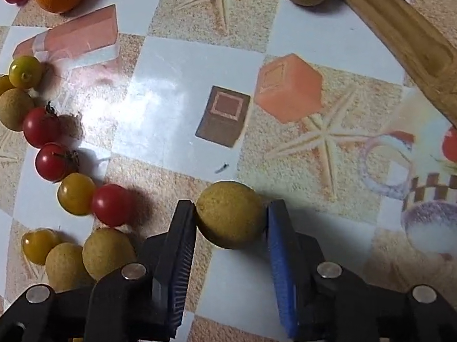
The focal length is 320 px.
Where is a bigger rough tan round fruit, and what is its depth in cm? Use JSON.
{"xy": [230, 210], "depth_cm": 11.3}
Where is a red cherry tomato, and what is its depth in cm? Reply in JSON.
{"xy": [110, 201], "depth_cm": 13.6}
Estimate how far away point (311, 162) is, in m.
0.135
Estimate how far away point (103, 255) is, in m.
0.127
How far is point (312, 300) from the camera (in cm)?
7.1
